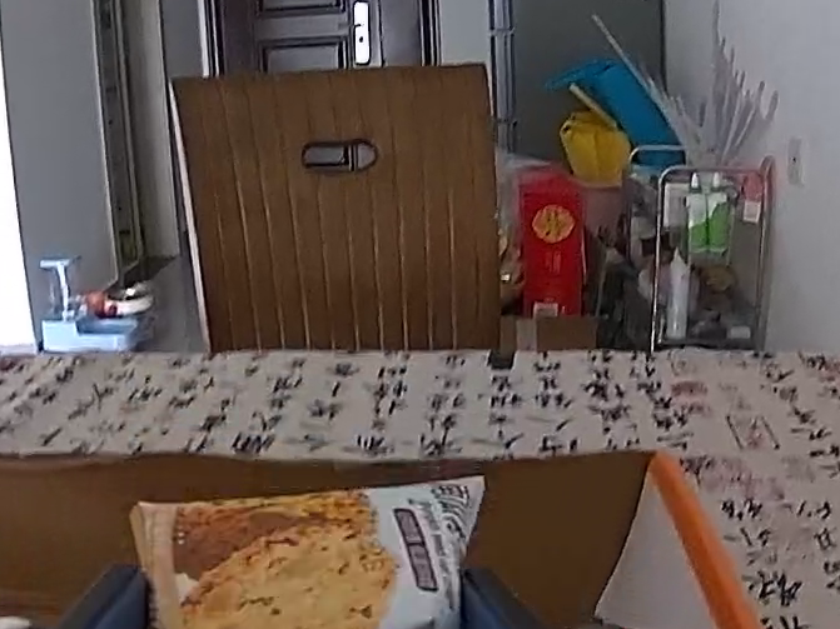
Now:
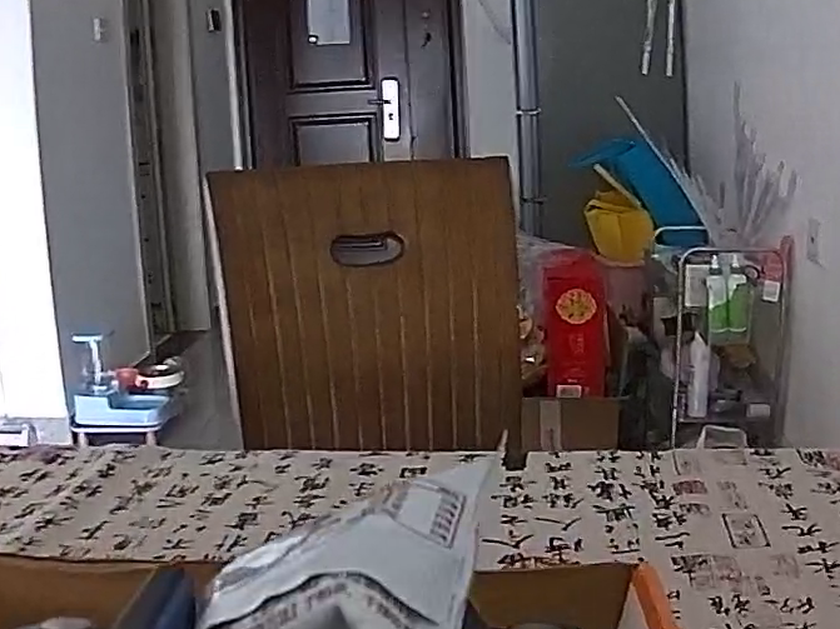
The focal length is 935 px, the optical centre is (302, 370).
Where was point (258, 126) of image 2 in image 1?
[227, 50]
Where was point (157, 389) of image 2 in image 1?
[126, 313]
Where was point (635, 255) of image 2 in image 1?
[611, 176]
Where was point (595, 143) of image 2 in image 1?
[571, 64]
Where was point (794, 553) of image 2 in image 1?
[805, 456]
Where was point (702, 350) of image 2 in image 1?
[682, 270]
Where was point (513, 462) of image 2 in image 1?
[500, 361]
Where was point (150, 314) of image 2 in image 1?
[119, 240]
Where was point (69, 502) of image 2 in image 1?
[24, 407]
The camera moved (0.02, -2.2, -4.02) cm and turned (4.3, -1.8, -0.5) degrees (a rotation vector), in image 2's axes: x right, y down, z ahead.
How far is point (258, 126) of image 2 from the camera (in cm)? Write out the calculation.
Match in image 1: (227, 50)
Lens distortion: too large to triangulate
Depth ≈ 466.8 cm
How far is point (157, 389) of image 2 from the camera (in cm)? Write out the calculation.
Match in image 1: (126, 313)
Lens distortion: small
Without the rotation = (126, 313) rotated by (-4.3, 1.8, 0.5) degrees = (157, 382)
Shift in y = 382 - 389 = -7 px, too small to triangulate
Depth ≈ 292.3 cm
